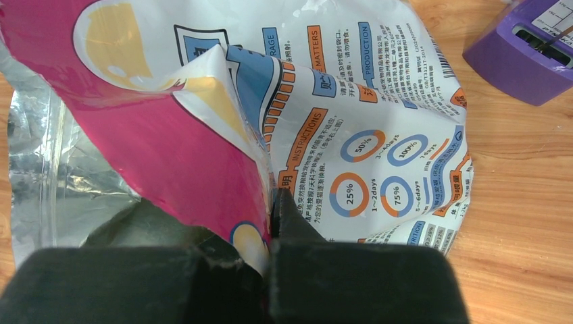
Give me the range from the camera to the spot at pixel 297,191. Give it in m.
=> roughly 0.152 m
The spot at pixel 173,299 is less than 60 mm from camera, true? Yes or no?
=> yes
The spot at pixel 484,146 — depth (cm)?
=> roughly 31.1 cm
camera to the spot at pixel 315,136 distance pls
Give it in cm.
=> roughly 15.0 cm
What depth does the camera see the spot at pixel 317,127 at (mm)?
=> roughly 149 mm
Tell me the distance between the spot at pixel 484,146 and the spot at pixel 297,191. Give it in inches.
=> roughly 10.4 in
